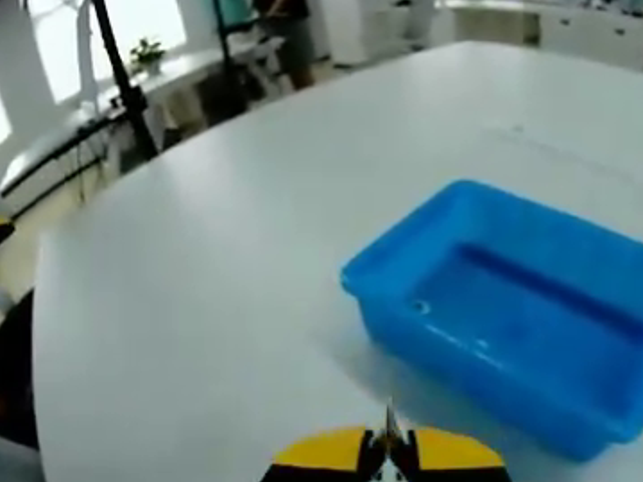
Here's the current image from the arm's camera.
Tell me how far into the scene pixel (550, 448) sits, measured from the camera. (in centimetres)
14.2 cm.

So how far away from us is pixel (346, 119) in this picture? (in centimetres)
55.2 cm.

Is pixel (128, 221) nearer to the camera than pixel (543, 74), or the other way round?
Pixel (128, 221).

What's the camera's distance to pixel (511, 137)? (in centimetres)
40.3 cm.

